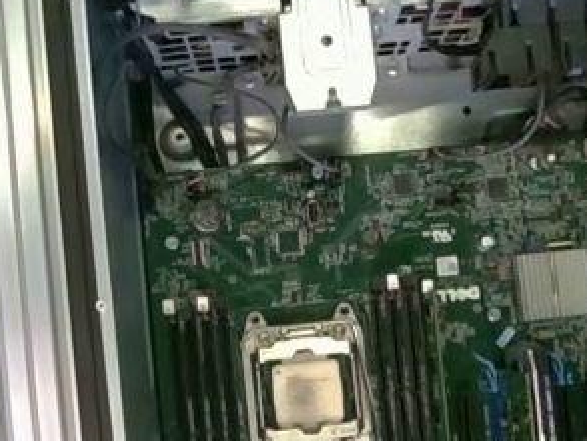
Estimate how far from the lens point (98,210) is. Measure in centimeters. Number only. 34.5
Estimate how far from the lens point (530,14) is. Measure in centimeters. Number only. 43.2
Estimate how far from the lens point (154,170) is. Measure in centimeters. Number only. 49.0
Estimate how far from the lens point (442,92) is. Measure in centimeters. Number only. 52.2
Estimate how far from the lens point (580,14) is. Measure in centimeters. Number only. 43.3
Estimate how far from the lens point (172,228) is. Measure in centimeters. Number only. 49.4
